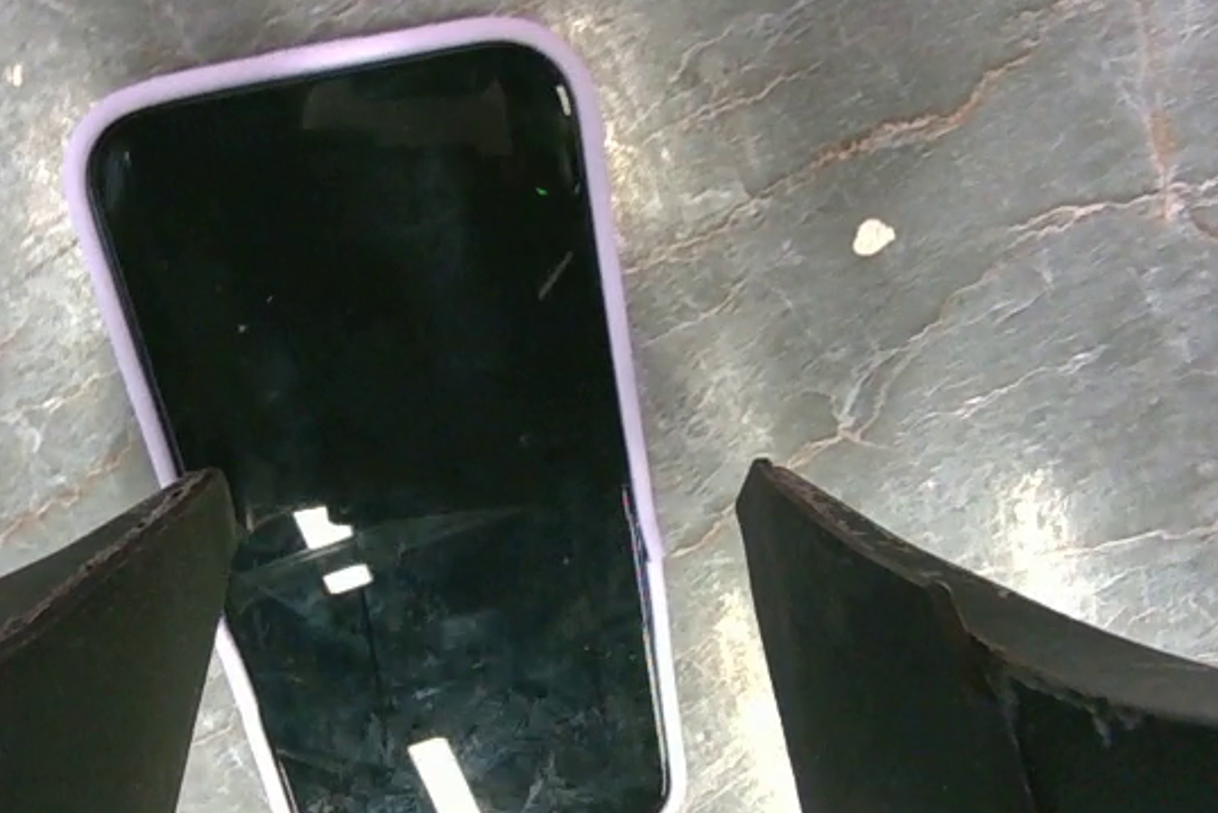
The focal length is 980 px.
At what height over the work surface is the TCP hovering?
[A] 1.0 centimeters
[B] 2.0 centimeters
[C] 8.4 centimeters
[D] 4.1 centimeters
B
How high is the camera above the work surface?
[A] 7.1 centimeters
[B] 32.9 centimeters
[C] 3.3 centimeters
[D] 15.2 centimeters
D
